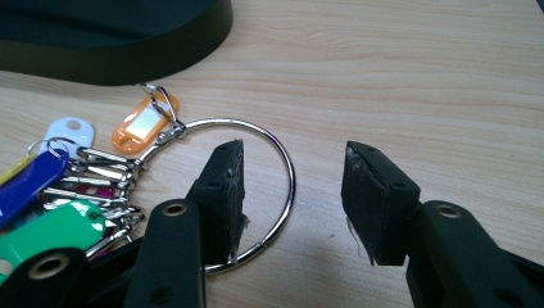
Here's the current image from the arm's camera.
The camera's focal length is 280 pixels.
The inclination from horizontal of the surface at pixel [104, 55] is 89°.
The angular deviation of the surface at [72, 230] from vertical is 55°.
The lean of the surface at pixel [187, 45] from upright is 3°.
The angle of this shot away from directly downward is 35°.
